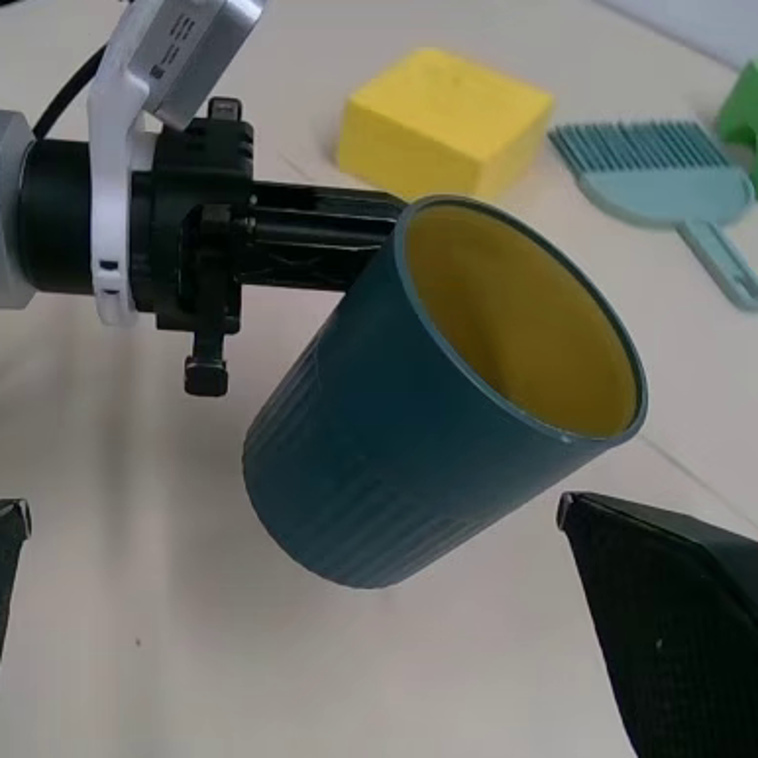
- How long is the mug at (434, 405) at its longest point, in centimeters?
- 11.1 centimeters or so.
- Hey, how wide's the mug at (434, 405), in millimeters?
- I'd say 70 millimeters.
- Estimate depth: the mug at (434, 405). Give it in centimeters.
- I'd say 17.1 centimeters.
